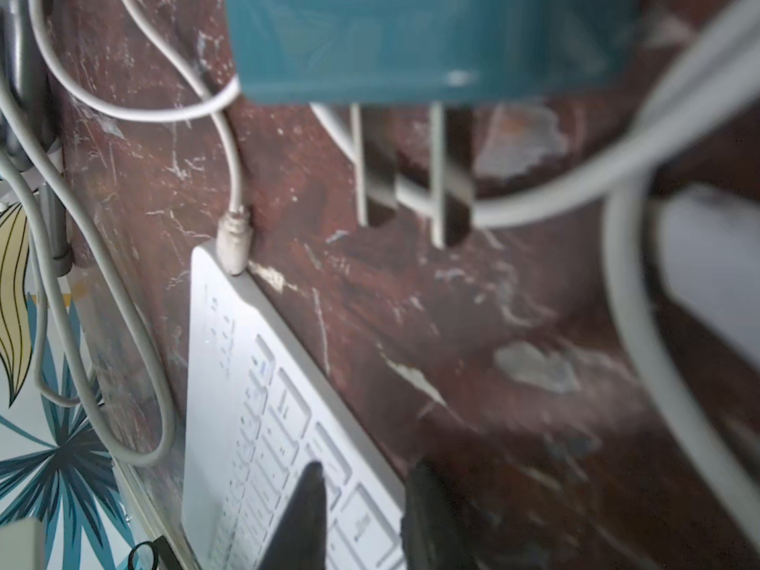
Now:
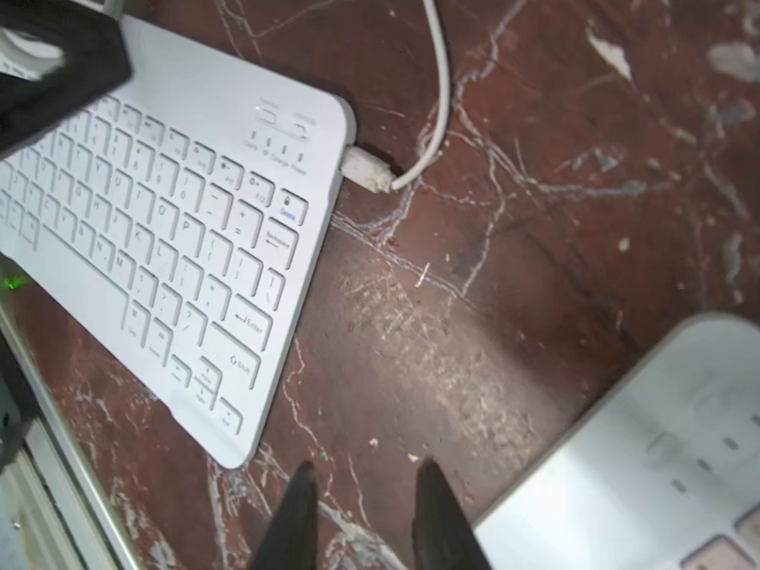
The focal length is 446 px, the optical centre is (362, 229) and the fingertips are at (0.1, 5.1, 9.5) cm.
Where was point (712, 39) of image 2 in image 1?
[487, 339]
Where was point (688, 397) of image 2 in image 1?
out of view
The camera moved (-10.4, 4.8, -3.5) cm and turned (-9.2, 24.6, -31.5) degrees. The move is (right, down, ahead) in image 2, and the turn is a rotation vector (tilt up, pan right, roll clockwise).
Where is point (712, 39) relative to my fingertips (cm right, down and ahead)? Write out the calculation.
Match in image 1: (487, 339)
Lens distortion: small
Corrected for the turn = (487, 339) rotated by (9.2, -24.6, 31.5) degrees = (246, 263)
Parallax in x = 246 - 712 = -466 px
Pixels from centre = 246 - 362 = -116 px
Depth = (focal length * move right - pixels from centre * move ahead) / parallax = (446 * (-10.4) - (-116) * (-3.5)) / (-466) = (-4638.4 - 406) / (-466) = -5044.4 / (-466) = 10.8 cm
Right of the camera ≈ 8.5 cm
Down from the camera ≈ -4.3 cm
From the fingertips = (right, down, depth) - fingertips = (8.5, -4.3, 10.8) - (0.1, 5.1, 9.5) = (8.4, -9.4, 1.3) cm
Between the fingers? no
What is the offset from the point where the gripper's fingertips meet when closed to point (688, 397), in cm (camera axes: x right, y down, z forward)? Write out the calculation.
Match in image 1: out of view, so can't triangulate
Estimated depth ≈ 11.0 cm
Right of the camera ≈ 8.1 cm
Down from the camera ≈ 3.9 cm
From the fingertips = (right, down, depth) - fingertips = (8.1, 3.9, 11.0) - (0.1, 5.1, 9.5) = (8.0, -1.2, 1.5) cm
Between the fingers? no
